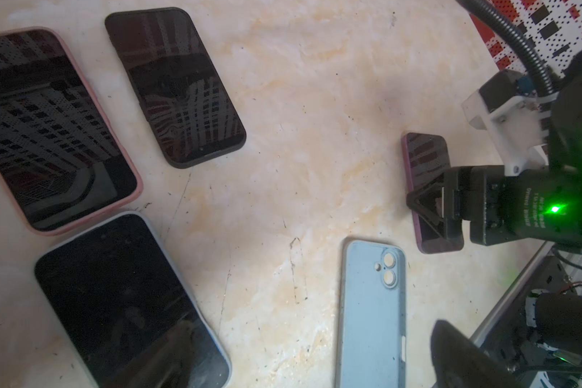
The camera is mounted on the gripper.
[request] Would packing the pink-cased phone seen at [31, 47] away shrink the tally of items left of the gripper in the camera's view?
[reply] Yes.
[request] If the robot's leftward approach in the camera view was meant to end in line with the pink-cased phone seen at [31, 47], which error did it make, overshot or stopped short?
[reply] Stopped short.
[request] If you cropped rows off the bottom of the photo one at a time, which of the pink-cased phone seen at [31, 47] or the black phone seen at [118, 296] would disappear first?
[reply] The black phone.
